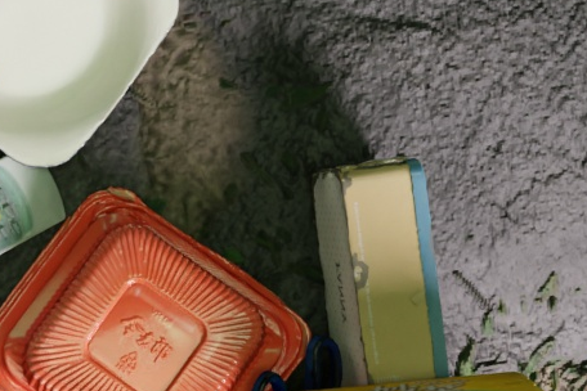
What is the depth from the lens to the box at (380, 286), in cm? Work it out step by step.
Opposite edges: (368, 161), (396, 382)
Physical size across the view ≈ 14.9 cm
Size in the image = √((396 − 368)² + (382 − 161)²) = 223 px
Focal length ≈ 1180 px
Depth = focal length × physical size / size in the image = 1180 × 14.9 / 223 = 78.8 cm
